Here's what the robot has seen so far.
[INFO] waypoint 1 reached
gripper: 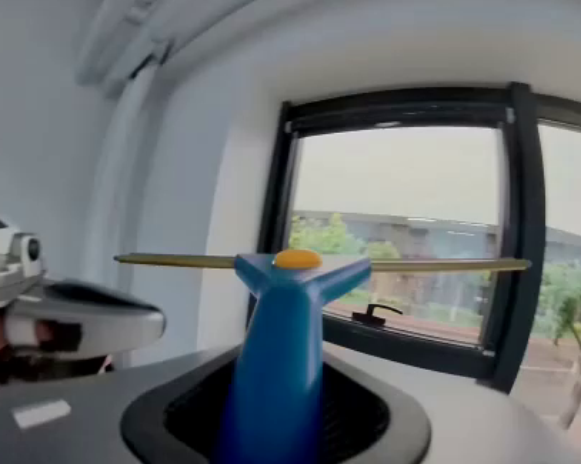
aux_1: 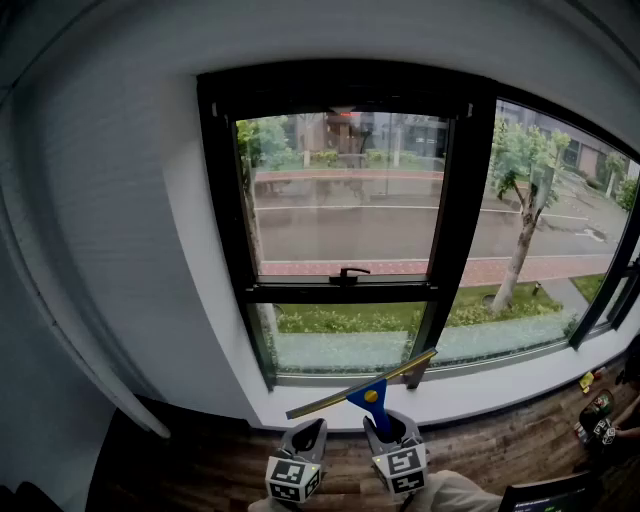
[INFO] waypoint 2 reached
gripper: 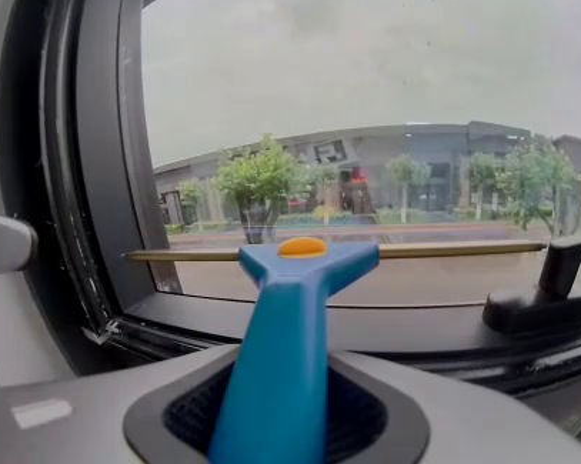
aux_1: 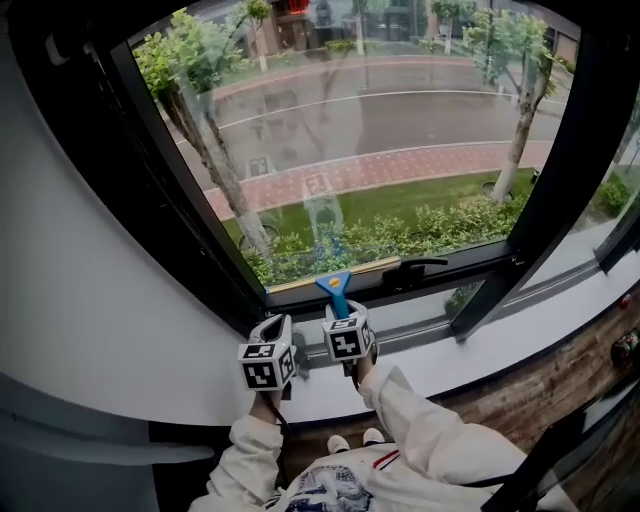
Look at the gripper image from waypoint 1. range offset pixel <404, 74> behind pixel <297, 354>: 529 millimetres
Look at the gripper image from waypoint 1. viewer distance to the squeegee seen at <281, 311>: 84 millimetres
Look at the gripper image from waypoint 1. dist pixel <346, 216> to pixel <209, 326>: 627 millimetres
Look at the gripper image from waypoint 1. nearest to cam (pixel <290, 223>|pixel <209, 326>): Pixel <209, 326>
